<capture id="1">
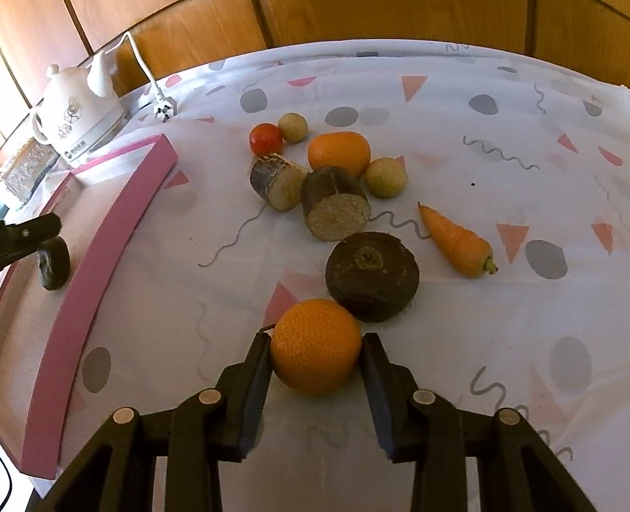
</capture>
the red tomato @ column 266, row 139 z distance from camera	21.1 cm.
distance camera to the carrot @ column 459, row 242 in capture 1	13.3 cm.
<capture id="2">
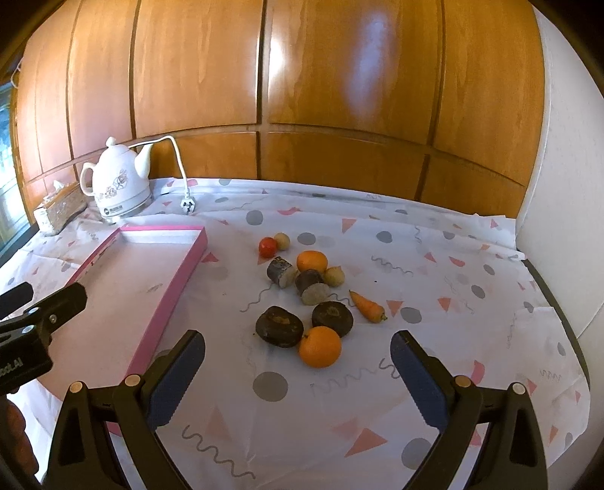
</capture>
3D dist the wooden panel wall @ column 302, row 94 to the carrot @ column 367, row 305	42.9 cm.
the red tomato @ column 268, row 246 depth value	32.2 cm.
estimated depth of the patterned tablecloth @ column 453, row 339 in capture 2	22.3 cm.
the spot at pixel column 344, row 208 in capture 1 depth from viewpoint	14.9 cm.
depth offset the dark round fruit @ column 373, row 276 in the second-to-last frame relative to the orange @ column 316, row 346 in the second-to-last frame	2.3 cm.
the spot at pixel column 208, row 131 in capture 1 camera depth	26.8 cm.
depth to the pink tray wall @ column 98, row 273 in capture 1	16.2 cm.
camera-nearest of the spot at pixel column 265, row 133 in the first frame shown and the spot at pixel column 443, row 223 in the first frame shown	The spot at pixel column 443, row 223 in the first frame shown.
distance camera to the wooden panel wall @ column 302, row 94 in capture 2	39.0 cm.
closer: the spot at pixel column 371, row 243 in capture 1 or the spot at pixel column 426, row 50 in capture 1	The spot at pixel column 371, row 243 in capture 1.
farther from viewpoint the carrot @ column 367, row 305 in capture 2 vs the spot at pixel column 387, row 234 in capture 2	The spot at pixel column 387, row 234 in capture 2.
